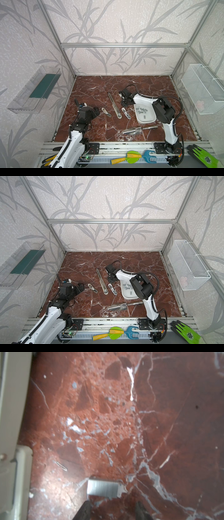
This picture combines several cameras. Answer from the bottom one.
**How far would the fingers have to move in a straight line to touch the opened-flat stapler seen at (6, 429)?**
Approximately 9.6 centimeters.

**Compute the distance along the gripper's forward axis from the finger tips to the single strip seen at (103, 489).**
Approximately 0.8 centimeters.

